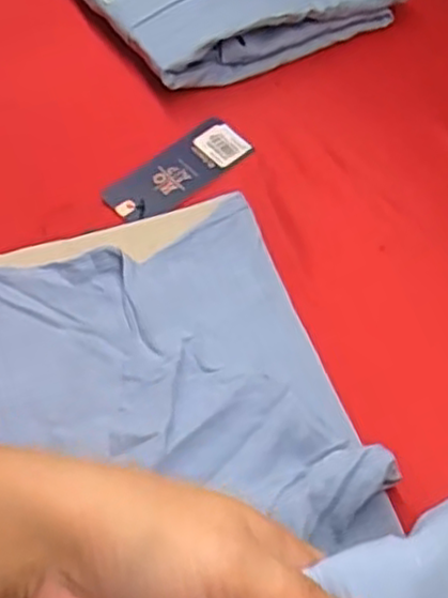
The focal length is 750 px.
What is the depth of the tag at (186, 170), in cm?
58.1
